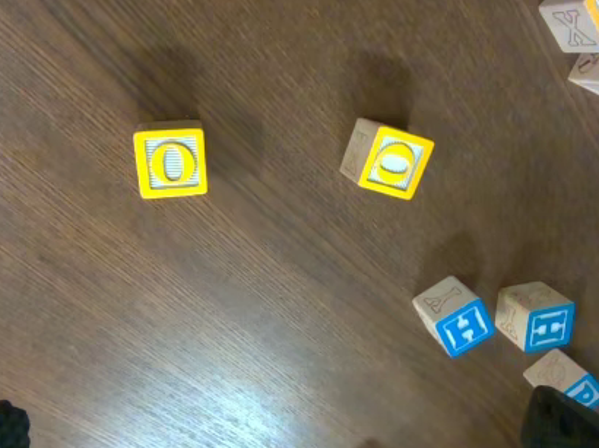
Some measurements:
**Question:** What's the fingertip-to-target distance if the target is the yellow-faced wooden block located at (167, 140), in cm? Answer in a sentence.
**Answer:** The yellow-faced wooden block located at (167, 140) is 14.6 cm away.

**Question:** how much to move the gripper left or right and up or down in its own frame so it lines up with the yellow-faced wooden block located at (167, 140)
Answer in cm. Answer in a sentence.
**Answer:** In the gripper's own frame, pointing the fingers straight at the yellow-faced wooden block located at (167, 140) calls for a shift of 4.0 cm left and 2.7 cm up.

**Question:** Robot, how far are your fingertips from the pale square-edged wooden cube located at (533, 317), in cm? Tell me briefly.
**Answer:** roughly 24.5 cm

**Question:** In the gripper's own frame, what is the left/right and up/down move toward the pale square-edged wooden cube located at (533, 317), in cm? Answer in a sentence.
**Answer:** In gripper coordinates, pointing the fingers straight at the pale square-edged wooden cube located at (533, 317) calls for a shift of 16.2 cm right and 8.2 cm down.

